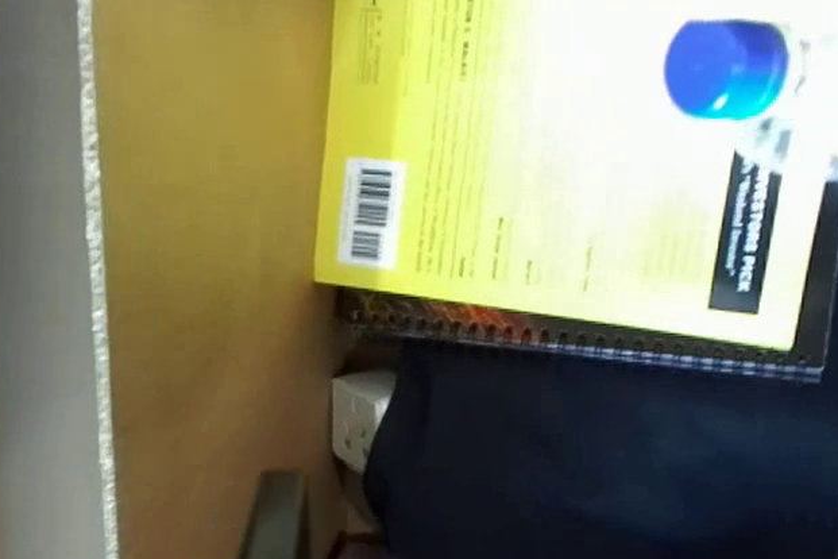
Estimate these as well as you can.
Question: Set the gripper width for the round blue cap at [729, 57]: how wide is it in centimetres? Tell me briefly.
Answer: I'd put it at 3.4 cm.

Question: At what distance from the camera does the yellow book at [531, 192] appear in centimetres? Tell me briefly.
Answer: I'd estimate 41.5 cm.

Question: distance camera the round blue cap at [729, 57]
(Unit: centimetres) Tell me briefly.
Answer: The round blue cap at [729, 57] sits about 27.8 cm away.

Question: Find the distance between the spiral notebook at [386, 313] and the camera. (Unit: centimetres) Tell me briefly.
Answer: Maybe 47.5 cm.

